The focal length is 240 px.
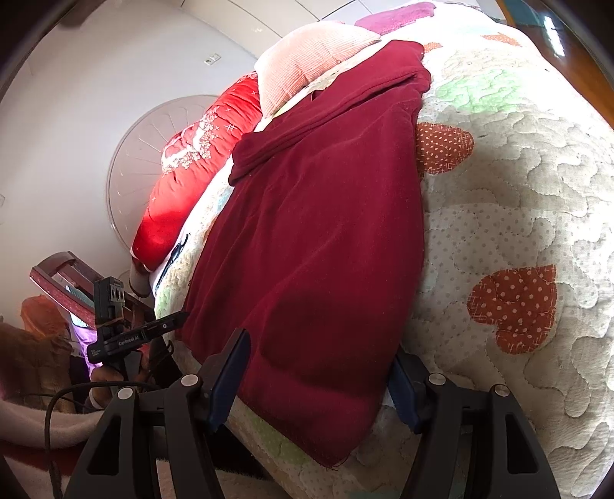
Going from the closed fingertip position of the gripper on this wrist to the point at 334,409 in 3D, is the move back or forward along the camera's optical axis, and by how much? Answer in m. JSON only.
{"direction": "back", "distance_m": 0.031}

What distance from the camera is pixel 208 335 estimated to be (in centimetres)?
22.2

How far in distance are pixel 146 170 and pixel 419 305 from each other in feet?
5.97

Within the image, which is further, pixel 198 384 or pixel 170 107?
pixel 170 107

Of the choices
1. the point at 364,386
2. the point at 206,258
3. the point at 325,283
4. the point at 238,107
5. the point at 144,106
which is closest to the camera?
the point at 364,386

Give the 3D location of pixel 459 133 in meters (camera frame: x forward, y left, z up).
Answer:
(0.121, -0.107, 0.099)

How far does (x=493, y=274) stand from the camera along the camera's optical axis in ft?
0.27

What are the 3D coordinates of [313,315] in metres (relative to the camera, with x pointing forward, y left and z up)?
(0.126, -0.003, -0.023)

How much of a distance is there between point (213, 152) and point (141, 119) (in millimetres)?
1241

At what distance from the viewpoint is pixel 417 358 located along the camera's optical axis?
0.291ft

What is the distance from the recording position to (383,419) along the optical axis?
0.09m

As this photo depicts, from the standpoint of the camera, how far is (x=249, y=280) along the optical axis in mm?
211

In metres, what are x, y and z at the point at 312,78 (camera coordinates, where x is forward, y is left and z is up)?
(0.492, -0.010, 0.541)

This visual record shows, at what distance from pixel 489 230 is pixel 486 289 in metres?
0.03

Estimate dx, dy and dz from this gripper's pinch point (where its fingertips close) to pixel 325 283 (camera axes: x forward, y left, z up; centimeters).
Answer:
(0.1, -0.8, 3.1)

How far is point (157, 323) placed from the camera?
0.25m

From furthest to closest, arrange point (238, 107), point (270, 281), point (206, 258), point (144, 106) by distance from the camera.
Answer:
point (144, 106), point (238, 107), point (206, 258), point (270, 281)

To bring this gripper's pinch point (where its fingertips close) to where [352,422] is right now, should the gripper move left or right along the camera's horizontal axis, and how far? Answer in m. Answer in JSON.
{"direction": "right", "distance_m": 0.019}

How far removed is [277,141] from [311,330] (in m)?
0.30

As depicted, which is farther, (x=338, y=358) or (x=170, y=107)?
(x=170, y=107)

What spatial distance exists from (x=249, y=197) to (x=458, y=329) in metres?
0.30

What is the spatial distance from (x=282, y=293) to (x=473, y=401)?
0.381 ft

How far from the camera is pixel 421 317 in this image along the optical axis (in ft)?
0.34

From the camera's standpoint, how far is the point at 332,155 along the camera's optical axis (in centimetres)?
19.5

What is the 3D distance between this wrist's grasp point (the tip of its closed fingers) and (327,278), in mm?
35

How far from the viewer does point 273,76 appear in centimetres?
48.4

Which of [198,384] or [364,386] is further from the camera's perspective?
[364,386]
